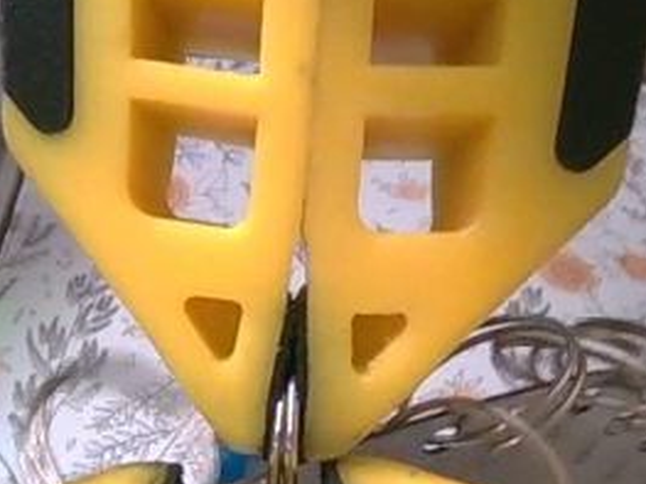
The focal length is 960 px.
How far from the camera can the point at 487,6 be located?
0.255ft

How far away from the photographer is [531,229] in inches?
3.17

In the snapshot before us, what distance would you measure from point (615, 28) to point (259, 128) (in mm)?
29

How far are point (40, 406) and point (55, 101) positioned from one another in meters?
0.333

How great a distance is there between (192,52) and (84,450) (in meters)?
0.314

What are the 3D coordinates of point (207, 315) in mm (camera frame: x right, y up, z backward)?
(-10, -6, -85)

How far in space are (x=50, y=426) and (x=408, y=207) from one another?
209 mm

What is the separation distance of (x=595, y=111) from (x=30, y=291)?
0.391 metres

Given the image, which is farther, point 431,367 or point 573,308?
point 573,308

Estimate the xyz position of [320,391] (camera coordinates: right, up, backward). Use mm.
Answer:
(0, -13, -85)

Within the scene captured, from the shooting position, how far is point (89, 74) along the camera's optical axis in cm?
7.5

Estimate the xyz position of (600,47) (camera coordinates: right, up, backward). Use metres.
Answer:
(0.021, 0.015, -0.075)

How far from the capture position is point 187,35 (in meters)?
0.084

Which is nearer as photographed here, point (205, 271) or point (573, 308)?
point (205, 271)

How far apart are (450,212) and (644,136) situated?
53.9 cm

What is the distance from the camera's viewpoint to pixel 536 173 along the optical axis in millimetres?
79

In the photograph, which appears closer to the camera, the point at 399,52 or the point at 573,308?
the point at 399,52

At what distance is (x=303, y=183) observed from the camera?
7.8 centimetres

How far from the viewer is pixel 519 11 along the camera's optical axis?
7.4cm

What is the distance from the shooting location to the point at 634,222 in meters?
0.522

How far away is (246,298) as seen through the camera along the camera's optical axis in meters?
0.082
